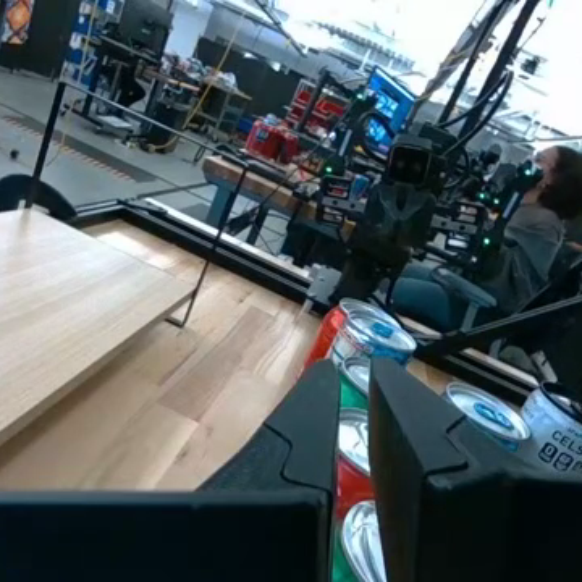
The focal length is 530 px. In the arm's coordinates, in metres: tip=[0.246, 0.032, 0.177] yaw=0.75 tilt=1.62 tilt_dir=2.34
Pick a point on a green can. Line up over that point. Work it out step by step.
Green can: pixel (361, 379)
Where the gripper would land: below the picture
Offset right in the picture: about -0.003 m
Offset up in the picture: about -0.015 m (measured parallel to the ground, though from here the point appears above the landing spot)
Picture right, in the arm's axes = (cos(yaw), sin(yaw)) = (cos(0.75), sin(0.75)) = (0.732, 0.682)
Picture up, in the arm's axes = (-sin(yaw), cos(yaw)) = (-0.682, 0.732)
Move = offset right * picture right + offset up * picture up = -0.003 * (0.732, 0.682) + (-0.015) * (-0.682, 0.732) = (0.008, -0.013) m
New position = tip + move = (0.246, 0.032) + (0.008, -0.013) = (0.254, 0.019) m
Distance to move = sqrt(0.008^2 + (-0.013)^2) = 0.015 m
Already lined up (within 0.02 m)? 0.015 < 0.02, so yes
